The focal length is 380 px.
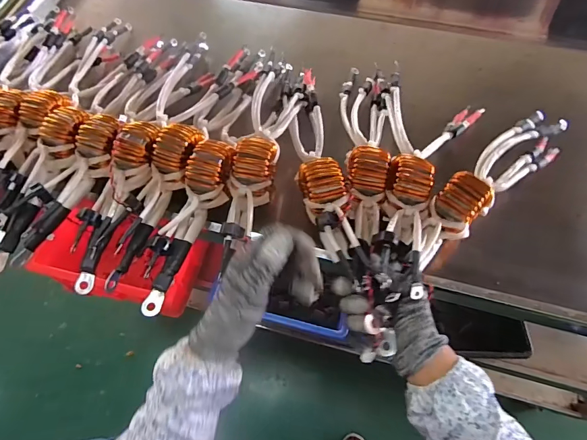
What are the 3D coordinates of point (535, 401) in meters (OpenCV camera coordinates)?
(0.749, 0.563, 1.162)

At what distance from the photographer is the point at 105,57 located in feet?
2.25

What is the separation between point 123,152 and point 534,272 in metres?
0.61

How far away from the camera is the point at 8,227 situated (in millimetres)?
484

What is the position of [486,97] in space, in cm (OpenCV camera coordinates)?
(33.2, -21.1, 64.7)

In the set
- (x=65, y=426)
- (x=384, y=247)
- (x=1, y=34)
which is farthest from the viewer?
(x=65, y=426)

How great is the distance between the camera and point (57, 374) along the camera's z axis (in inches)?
53.95

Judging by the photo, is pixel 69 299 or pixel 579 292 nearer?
pixel 579 292

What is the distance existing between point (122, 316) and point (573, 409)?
5.000 feet

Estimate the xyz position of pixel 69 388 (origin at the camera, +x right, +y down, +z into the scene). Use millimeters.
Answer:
(-805, 606, 1351)

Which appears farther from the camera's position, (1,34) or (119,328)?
(119,328)

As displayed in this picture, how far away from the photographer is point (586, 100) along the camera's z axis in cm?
61.7

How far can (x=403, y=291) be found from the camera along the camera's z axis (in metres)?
0.39

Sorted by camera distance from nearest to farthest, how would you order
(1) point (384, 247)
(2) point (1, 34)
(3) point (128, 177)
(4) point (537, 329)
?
(1) point (384, 247) < (3) point (128, 177) < (2) point (1, 34) < (4) point (537, 329)

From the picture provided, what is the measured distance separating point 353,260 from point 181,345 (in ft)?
0.66

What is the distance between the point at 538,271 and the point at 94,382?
1433 millimetres

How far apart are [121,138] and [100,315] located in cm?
113.3

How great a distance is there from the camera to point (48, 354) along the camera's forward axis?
1.39 metres

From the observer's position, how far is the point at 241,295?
1.077 feet

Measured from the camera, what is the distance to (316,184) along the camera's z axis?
1.491ft

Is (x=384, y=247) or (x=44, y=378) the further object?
(x=44, y=378)

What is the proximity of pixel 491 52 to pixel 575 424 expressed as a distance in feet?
4.71

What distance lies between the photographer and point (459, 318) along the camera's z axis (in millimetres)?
861
